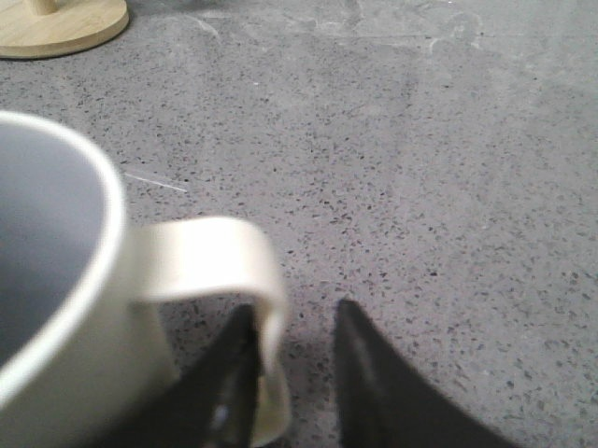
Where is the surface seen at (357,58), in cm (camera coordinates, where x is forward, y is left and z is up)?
(33.6, -4.5, 11.3)

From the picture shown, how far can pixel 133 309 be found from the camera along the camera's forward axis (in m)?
0.077

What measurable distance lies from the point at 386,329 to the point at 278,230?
0.065m

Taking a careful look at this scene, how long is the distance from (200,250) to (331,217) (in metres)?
0.134

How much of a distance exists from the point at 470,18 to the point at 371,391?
0.403 metres

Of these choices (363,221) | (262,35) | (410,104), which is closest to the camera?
(363,221)

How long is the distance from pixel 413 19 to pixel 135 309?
385mm

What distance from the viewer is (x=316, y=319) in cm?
17.1

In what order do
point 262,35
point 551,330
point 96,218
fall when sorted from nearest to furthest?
point 96,218 < point 551,330 < point 262,35

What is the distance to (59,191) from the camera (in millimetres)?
103

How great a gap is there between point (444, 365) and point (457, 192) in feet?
0.316

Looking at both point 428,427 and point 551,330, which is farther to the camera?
point 551,330

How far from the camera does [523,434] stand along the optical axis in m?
0.142

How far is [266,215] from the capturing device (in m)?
0.213

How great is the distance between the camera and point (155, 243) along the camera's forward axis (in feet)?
0.272

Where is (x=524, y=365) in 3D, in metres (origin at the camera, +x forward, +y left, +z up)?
(0.159, -0.078, -0.052)

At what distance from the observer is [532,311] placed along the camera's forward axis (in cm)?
17.6

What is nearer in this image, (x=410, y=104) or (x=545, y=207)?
(x=545, y=207)

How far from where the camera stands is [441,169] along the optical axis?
0.240 metres

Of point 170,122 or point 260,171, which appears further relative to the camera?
point 170,122

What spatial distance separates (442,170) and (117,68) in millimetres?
227

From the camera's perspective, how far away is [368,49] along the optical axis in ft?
1.145

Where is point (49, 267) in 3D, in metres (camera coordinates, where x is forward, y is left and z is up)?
(0.123, 0.066, -0.014)
